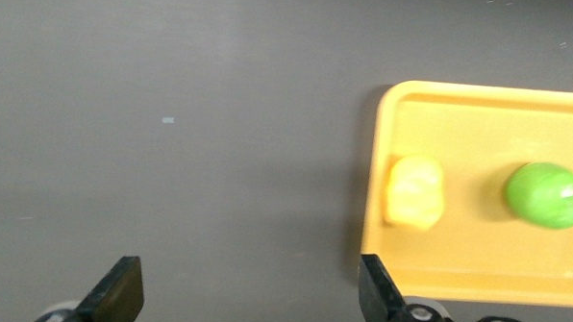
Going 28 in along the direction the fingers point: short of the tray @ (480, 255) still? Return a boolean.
false

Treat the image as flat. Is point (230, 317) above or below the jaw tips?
below

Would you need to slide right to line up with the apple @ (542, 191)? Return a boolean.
true

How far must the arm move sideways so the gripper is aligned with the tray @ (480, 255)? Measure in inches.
right 10.8 in

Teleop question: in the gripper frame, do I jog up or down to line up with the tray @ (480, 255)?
down

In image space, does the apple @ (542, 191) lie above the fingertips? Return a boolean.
true

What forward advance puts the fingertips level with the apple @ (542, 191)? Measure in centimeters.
25.2 cm

